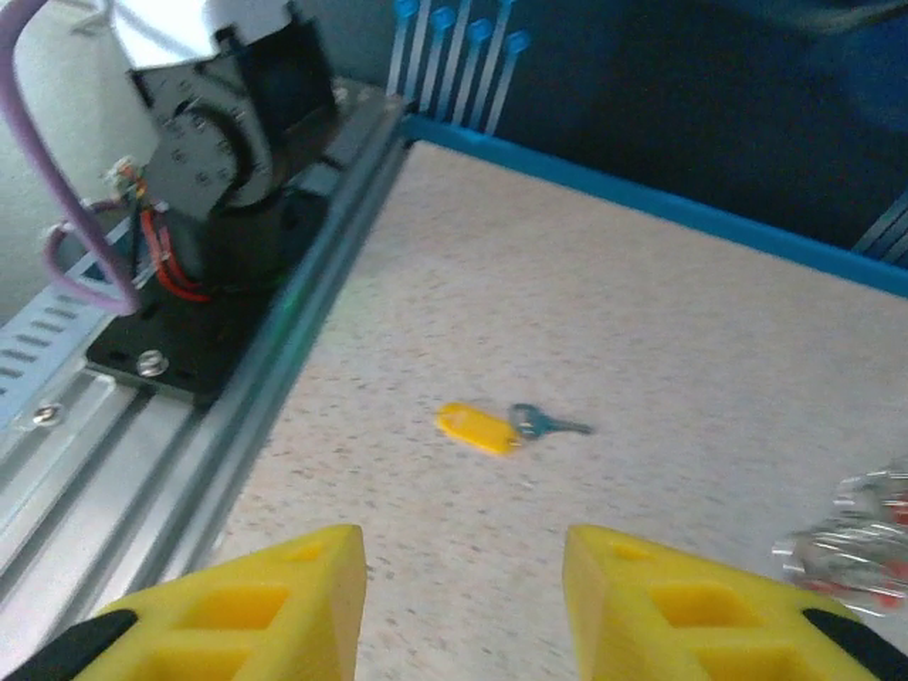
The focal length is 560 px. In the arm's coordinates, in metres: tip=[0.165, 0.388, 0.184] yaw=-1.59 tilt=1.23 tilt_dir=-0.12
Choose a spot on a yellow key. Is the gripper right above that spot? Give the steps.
Yellow key: pixel (480, 426)
Going straight down, the gripper lands: below the image
Error right in the image: about 0.057 m
Error up in the image: about 0.149 m
Image right, in the arm's axes = (cos(yaw), sin(yaw)) = (cos(-1.59), sin(-1.59)) = (-0.019, -1.000)
Image up, in the arm's axes = (-sin(yaw), cos(yaw)) = (1.000, -0.019)
Move = error right * image right + error up * image up = 0.057 * (-0.019, -1.000) + 0.149 * (1.000, -0.019) = (0.148, -0.060) m
New position = tip + move = (0.165, 0.388) + (0.148, -0.060) = (0.313, 0.328) m
Length of the move = sqrt(0.148^2 + (-0.060)^2) = 0.160 m
Lined up (within 0.02 m)? 0.160 >= 0.02, so no
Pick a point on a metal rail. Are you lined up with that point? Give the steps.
Metal rail: pixel (241, 426)
Going straight down, the gripper lands: below the image
Error right in the image: about -0.072 m
Error up in the image: about 0.131 m
Image right, in the arm's axes = (cos(yaw), sin(yaw)) = (cos(-1.59), sin(-1.59)) = (-0.019, -1.000)
Image up, in the arm's axes = (-sin(yaw), cos(yaw)) = (1.000, -0.019)
Move = error right * image right + error up * image up = -0.072 * (-0.019, -1.000) + 0.131 * (1.000, -0.019) = (0.132, 0.070) m
New position = tip + move = (0.165, 0.388) + (0.132, 0.070) = (0.297, 0.458) m
Length of the move = sqrt(0.132^2 + 0.070^2) = 0.149 m
Lined up (within 0.02 m)? 0.149 >= 0.02, so no
